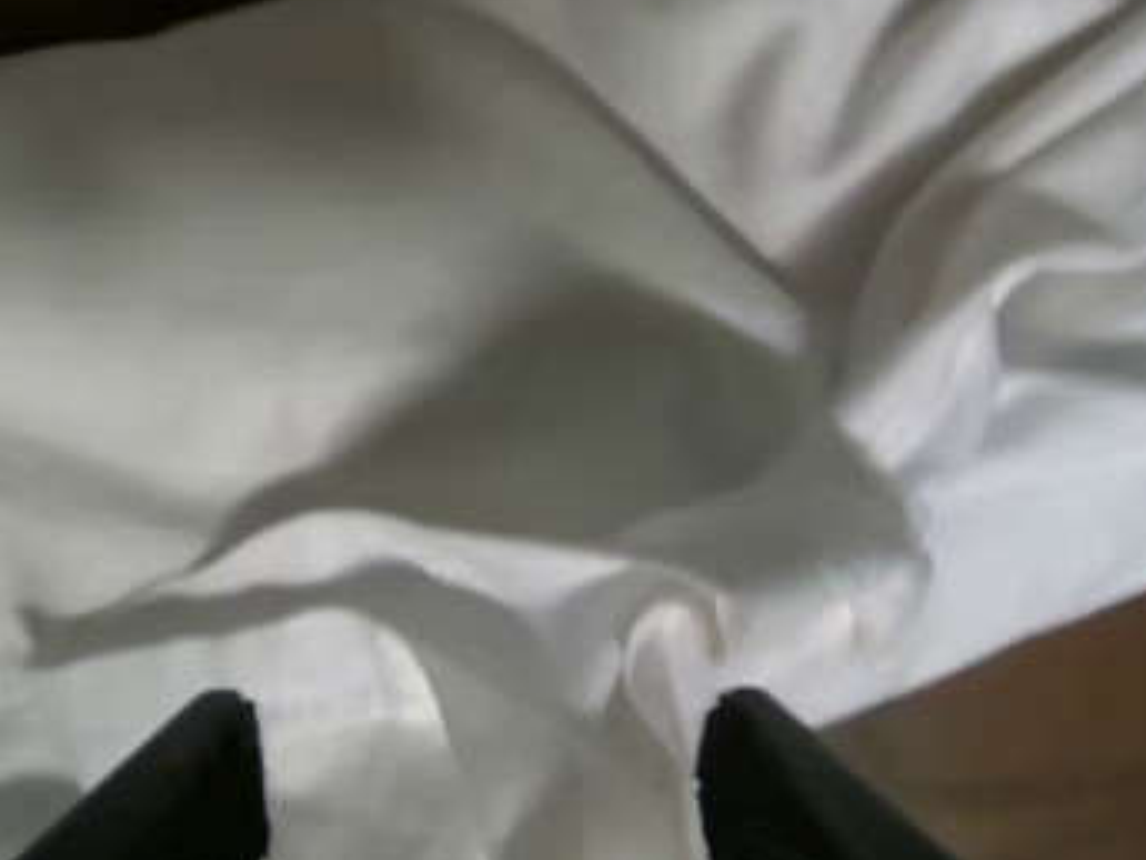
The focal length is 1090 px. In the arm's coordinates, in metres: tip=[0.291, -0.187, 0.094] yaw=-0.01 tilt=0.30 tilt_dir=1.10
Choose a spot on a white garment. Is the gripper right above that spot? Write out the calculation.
White garment: pixel (488, 355)
Going straight down, the gripper lands at: (414, 498)
Offset right in the image ≈ 0.013 m
Offset up in the image ≈ 0.020 m
Image right, in the arm's axes = (cos(yaw), sin(yaw)) = (cos(-0.01), sin(-0.01)) = (1.000, -0.010)
Image up, in the arm's axes = (-sin(yaw), cos(yaw)) = (0.010, 1.000)
Move = offset right × image right + offset up × image up = 0.013 × (1.000, -0.010) + 0.020 × (0.010, 1.000) = (0.013, 0.020) m
Target = tip + move = (0.291, -0.187) + (0.013, 0.020) = (0.304, -0.167) m
Length of the move = √(0.013² + 0.020²) = 0.024 m
Lined up (within 0.02 m)? 0.024 ≥ 0.02, so no
